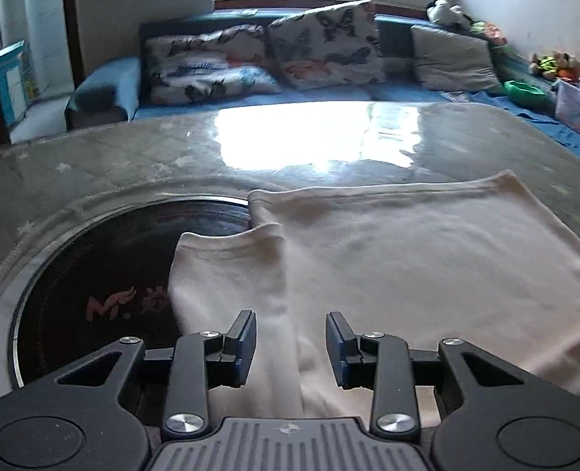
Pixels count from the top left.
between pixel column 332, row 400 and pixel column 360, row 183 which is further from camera Pixel column 360, row 183.
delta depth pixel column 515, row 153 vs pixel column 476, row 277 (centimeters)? 18.6 cm.
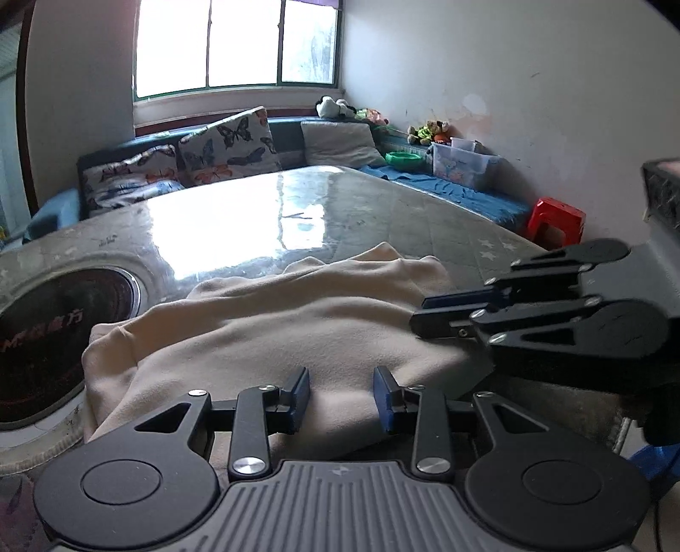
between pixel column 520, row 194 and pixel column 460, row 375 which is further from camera Pixel column 520, row 194.
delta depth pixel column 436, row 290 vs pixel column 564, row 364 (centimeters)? 13.1 cm.
